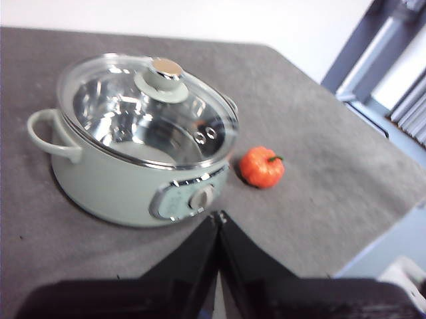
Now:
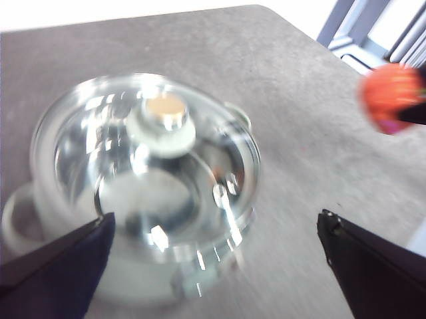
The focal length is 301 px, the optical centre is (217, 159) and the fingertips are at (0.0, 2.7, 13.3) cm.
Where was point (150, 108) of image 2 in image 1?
[154, 67]
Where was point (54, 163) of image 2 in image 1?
[73, 101]
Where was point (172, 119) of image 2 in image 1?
[171, 75]
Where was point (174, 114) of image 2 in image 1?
[172, 73]
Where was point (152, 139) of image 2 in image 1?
[153, 90]
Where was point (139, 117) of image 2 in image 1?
[145, 76]
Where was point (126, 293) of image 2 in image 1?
[114, 202]
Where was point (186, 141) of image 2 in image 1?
[179, 97]
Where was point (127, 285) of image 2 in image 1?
[117, 191]
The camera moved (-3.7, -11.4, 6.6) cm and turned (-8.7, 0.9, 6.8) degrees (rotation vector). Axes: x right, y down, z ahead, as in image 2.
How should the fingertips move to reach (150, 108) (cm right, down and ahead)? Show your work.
Match in image 1: (154, 67)
Lens distortion: small
Without the rotation = (154, 67) rotated by (8.7, -0.9, -6.8) degrees = (131, 23)
Parallax in y = 23 − 108 = -85 px
Pixels from centre = 23 − 159 = -136 px
Depth = (focal length × move down − pixels from centre × move ahead) / parallax = (301 × (-11.4) − (-136) × 6.6) / (-85) = (-3431.4 − (-897.6)) / (-85) = -2533.8 / (-85) = 29.8 cm
Right of the camera = (x − centre x) × depth / focal length = (150 − 217) × 29.8 / 301 = -6.6 cm
Down from the camera = (y − centre y) × depth / focal length = (108 − 159) × 29.8 / 301 = -5.0 cm
Offset = (right, down, depth) − fingertips = (-6.6, -5.0, 29.8) − (0.0, 2.7, 13.3) = (-6.6, -7.7, 16.5) cm
Is that point where the fingertips would close? no
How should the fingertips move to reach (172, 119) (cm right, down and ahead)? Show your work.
Match in image 1: (171, 75)
Lens distortion: small
Without the rotation = (171, 75) rotated by (8.7, -0.9, -6.8) degrees = (150, 30)
Parallax in y = 30 − 119 = -89 px
Pixels from centre = 30 − 159 = -129 px
Depth = (focal length × move down − pixels from centre × move ahead) / parallax = (301 × (-11.4) − (-129) × 6.6) / (-89) = (-3431.4 − (-851.4)) / (-89) = -2580 / (-89) = 29.0 cm
Right of the camera = (x − centre x) × depth / focal length = (172 − 217) × 29.0 / 301 = -4.3 cm
Down from the camera = (y − centre y) × depth / focal length = (119 − 159) × 29.0 / 301 = -3.9 cm
Offset = (right, down, depth) − fingertips = (-4.3, -3.9, 29.0) − (0.0, 2.7, 13.3) = (-4.3, -6.6, 15.7) cm
Is that point where the fingertips would close? no
